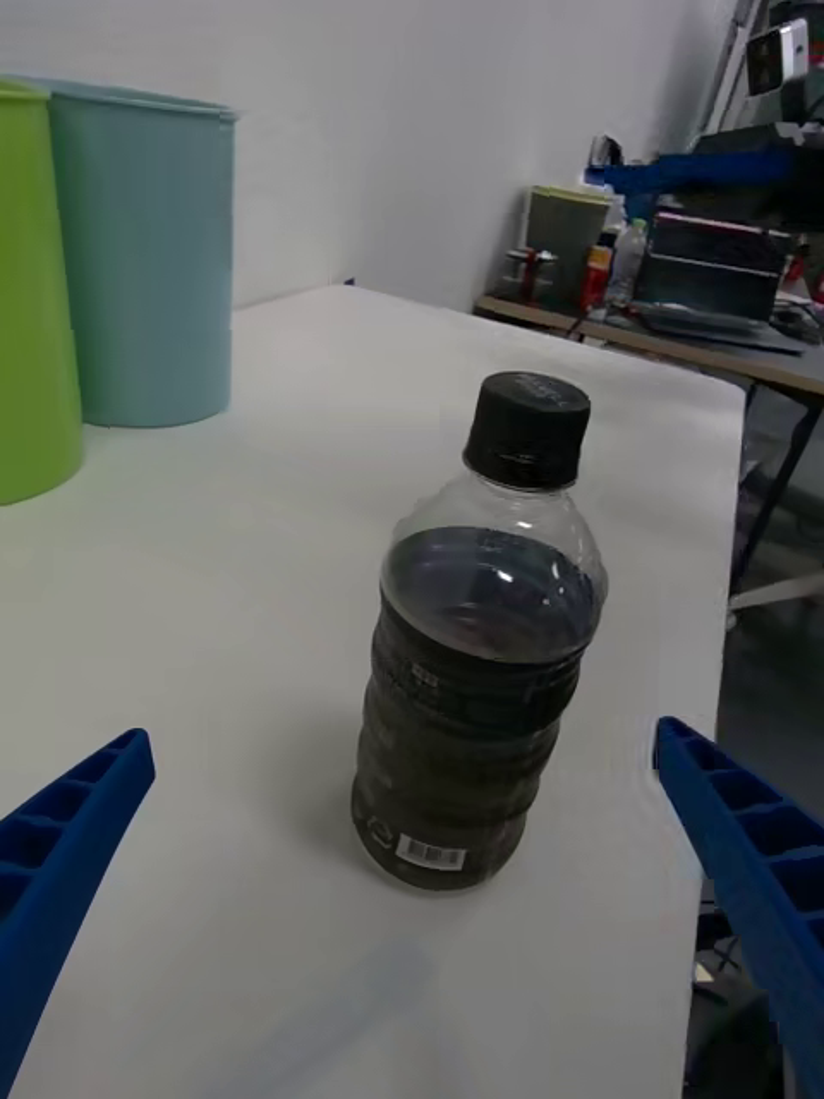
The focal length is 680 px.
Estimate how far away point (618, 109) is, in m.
2.116
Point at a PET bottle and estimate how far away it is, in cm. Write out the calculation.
Position in the image: (481, 661)
Opposite edges: (380, 597), (580, 664)
Apparent size = sqrt((580 - 380)**2 + (664 - 597)**2) = 211 px
True size ~ 6.3 cm
Depth = focal length * true size / apparent size = 680 * 6.3 / 211 = 20.3 cm
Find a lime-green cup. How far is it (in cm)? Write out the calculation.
Position in the image: (31, 291)
Opposite edges: (41, 86), (41, 493)
Apparent size = 493 - 86 = 407 px
True size ~ 23.0 cm
Depth = focal length * true size / apparent size = 680 * 23.0 / 407 = 38.4 cm
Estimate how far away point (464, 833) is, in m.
0.228
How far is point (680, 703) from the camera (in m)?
0.352
